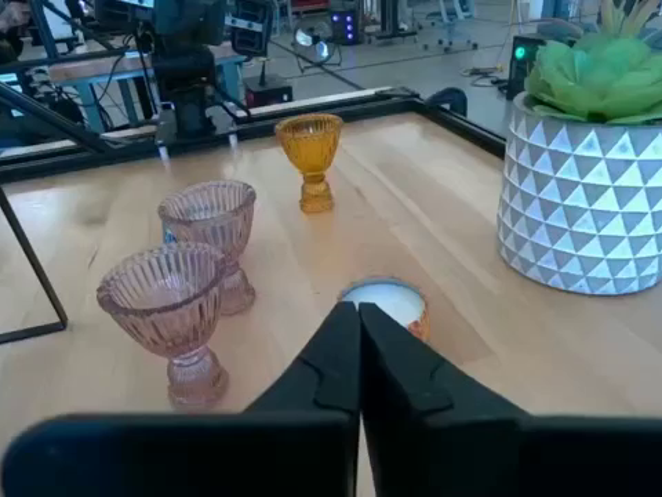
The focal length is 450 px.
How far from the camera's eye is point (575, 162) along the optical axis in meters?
0.289

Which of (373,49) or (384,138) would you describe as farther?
(373,49)

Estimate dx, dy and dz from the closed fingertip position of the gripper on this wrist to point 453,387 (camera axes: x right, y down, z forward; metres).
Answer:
(0.011, 0.002, -0.043)

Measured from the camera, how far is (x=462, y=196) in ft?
1.590

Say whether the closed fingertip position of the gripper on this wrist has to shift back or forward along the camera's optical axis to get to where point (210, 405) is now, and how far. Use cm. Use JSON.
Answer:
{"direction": "forward", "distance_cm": 16.6}

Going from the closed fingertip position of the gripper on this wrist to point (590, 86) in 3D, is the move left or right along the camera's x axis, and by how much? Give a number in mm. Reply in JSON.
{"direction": "right", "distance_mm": 143}

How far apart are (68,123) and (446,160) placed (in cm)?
53.6

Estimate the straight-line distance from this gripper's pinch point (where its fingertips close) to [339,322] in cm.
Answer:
1.9

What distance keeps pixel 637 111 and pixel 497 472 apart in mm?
293

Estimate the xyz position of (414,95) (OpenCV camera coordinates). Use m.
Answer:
(0.144, -0.264, 0.777)

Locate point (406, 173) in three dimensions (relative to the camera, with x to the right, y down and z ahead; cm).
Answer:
(9.1, -9.2, 55.1)

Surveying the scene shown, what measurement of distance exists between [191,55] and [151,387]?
50.1 cm

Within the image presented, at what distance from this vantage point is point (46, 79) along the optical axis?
1.750m

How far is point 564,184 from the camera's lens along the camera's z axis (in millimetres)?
300

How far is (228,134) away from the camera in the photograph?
69.5cm

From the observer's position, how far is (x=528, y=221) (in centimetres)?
33.2

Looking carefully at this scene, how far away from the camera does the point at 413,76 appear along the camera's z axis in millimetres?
4482

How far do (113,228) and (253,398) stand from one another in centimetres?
30.7

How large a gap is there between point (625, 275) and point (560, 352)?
0.081 m

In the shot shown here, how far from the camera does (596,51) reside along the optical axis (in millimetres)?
293

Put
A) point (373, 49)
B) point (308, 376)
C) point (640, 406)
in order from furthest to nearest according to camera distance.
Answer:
point (373, 49) > point (640, 406) > point (308, 376)

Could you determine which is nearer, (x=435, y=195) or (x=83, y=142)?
(x=435, y=195)

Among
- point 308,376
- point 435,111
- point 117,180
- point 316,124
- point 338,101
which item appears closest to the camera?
point 308,376

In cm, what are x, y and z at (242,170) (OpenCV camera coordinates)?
(-12.1, -10.6, 60.4)

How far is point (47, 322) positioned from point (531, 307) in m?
0.379

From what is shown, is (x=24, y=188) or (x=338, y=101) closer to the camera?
(x=24, y=188)

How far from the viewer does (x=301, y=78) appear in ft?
14.740
